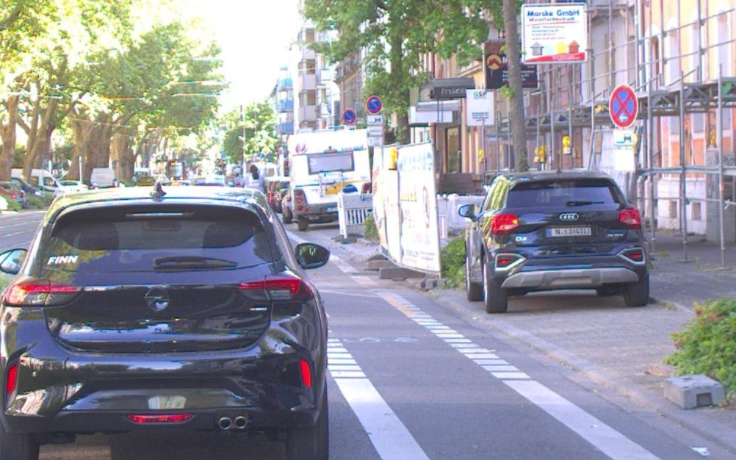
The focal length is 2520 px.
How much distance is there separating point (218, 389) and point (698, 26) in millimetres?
35744

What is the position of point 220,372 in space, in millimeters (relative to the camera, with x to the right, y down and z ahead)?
(-689, 665, 11757)

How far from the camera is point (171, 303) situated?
39.0 ft

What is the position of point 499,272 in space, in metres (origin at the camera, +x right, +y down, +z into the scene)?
(1.51, 0.48, 28.88)

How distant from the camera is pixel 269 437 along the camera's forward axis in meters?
12.3

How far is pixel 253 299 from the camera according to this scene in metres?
11.9

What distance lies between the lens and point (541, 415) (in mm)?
16040

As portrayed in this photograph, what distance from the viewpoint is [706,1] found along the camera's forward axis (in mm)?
45407

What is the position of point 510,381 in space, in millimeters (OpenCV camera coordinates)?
(1040, 1108, 18568)

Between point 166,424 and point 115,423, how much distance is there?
266 mm

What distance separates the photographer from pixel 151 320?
11.8 meters

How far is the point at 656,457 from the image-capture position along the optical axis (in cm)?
1373

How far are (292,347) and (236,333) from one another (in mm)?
275

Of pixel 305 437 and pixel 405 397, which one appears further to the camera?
pixel 405 397

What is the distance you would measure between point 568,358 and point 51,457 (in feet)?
31.7

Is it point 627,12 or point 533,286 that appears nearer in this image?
point 533,286

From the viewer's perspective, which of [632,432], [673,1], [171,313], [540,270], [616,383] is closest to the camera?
[171,313]

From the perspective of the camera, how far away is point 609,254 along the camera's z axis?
88.4 ft

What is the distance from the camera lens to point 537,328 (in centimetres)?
2524

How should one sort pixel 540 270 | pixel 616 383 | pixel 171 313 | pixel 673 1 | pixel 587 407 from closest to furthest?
pixel 171 313
pixel 587 407
pixel 616 383
pixel 540 270
pixel 673 1

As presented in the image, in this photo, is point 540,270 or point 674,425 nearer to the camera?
point 674,425

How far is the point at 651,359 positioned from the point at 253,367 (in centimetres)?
933

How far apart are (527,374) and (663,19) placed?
1225 inches
